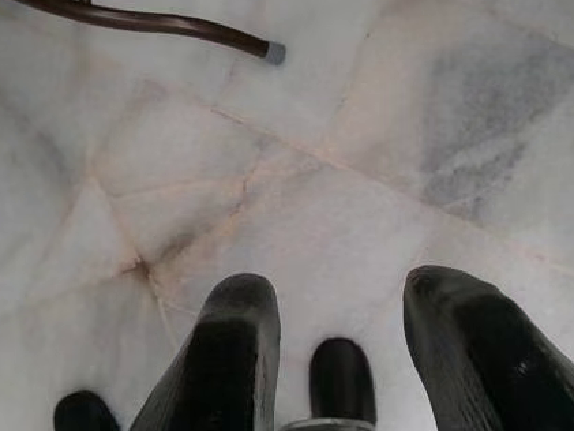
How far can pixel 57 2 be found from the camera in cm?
57.1

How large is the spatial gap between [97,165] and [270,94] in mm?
238

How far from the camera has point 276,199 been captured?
665mm

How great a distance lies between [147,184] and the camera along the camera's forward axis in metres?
0.689

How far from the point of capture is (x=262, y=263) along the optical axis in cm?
65.4

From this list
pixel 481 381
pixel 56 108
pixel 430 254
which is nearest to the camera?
pixel 481 381

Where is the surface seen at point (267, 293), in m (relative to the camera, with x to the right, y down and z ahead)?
(-0.003, 0.013, 0.093)

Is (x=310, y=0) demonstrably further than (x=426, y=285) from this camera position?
Yes

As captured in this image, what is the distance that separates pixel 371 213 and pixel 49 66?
0.473m

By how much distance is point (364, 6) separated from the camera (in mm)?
698

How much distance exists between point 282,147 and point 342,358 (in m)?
0.259

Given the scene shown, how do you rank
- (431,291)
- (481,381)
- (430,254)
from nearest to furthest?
(481,381)
(431,291)
(430,254)

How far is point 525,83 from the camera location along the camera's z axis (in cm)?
65.7

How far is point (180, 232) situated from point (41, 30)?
355 millimetres

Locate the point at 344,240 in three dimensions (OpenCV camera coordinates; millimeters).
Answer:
(67, 31, 647)

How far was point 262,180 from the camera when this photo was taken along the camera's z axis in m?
0.671

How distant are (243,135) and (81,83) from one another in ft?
0.769

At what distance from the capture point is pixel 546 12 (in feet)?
2.198

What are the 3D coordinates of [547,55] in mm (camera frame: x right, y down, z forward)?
(311, -191, 660)

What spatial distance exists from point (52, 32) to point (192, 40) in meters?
0.203

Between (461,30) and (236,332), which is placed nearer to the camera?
(236,332)

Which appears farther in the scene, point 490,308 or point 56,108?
point 56,108

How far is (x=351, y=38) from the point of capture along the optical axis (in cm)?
69.2
